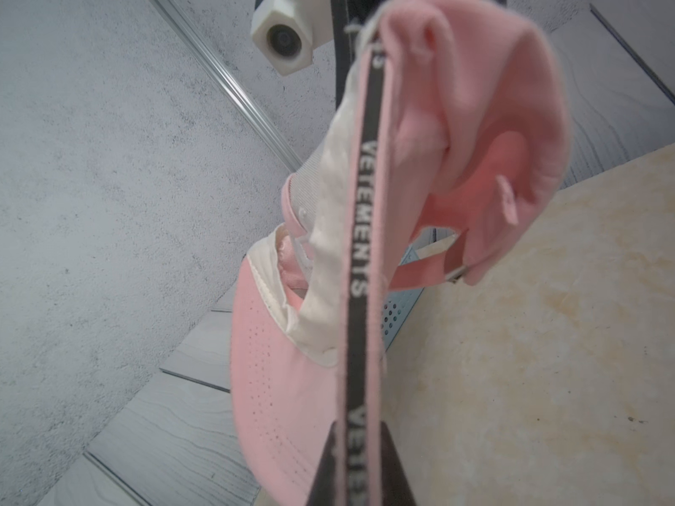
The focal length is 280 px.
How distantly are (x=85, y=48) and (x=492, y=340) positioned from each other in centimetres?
80.9

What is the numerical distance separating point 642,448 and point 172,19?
966mm

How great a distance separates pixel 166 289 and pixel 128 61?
428mm

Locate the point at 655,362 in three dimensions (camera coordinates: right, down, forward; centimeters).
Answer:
(27.6, 8.8, 22.7)

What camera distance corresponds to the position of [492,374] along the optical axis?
317mm

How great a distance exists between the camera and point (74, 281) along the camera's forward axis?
436mm

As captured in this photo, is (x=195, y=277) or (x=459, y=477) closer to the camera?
(x=459, y=477)

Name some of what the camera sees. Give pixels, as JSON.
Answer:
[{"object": "perforated brim", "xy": [278, 395]}]

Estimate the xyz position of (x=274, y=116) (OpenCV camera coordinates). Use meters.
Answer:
(-0.155, -0.316, 0.733)

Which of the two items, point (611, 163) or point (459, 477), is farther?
point (611, 163)

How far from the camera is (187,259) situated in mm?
552

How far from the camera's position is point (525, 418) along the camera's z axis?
26.1 centimetres

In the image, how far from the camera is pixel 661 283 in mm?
268

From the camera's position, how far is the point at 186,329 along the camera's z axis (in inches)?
20.12

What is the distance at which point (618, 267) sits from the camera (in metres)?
0.310

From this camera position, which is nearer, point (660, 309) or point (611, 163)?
point (660, 309)

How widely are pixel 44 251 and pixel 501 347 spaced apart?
2.085 feet

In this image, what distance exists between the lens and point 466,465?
26.6cm
